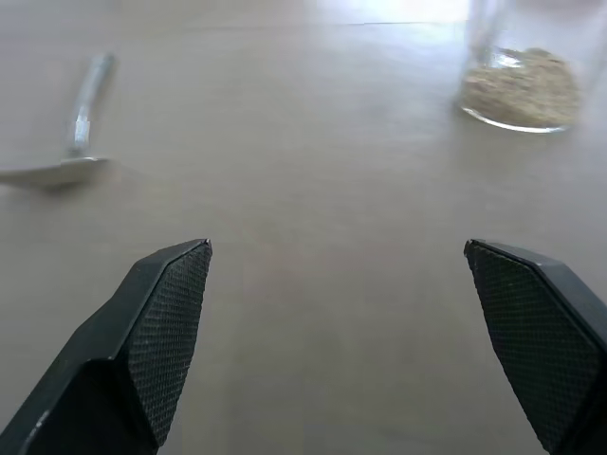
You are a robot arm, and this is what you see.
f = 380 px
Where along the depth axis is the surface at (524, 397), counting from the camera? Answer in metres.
0.076 metres

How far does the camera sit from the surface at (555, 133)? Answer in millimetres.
197 millimetres

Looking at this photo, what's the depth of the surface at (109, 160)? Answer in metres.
0.181 metres

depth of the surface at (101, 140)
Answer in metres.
0.190 metres

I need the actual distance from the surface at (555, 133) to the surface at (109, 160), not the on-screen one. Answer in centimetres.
22.3 centimetres

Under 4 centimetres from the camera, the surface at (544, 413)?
no

